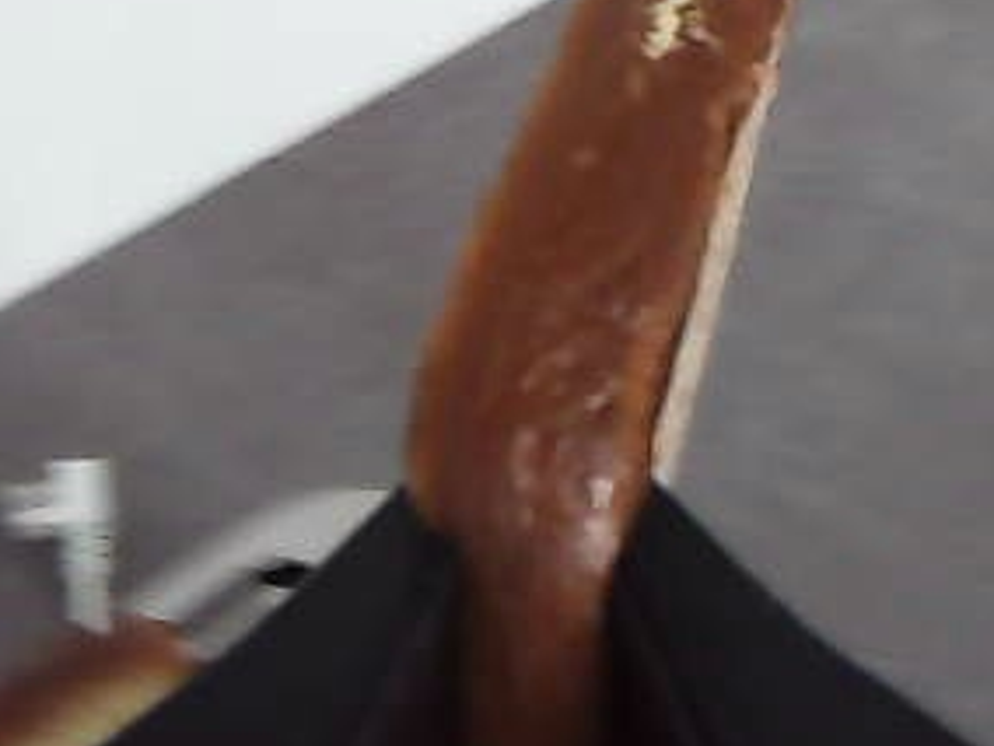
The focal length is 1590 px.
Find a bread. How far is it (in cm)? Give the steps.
Pixel: (558, 373)
Opposite edges: (410, 425), (648, 480)
Size in the image = √((648 − 410)² + (480 − 425)²) = 244 px
Actual size ≈ 1.7 cm
Depth = focal length × actual size ÷ size in the image = 1590 × 1.7 ÷ 244 = 11.1 cm
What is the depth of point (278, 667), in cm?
9.3
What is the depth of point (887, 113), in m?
0.91
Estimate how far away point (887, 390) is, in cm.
73.2
